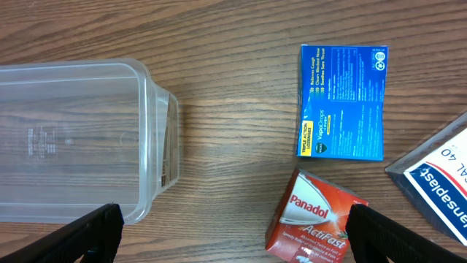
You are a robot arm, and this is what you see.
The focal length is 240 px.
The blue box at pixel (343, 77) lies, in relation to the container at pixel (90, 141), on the right side of it in the image.
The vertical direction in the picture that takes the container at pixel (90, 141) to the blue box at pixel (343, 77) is up.
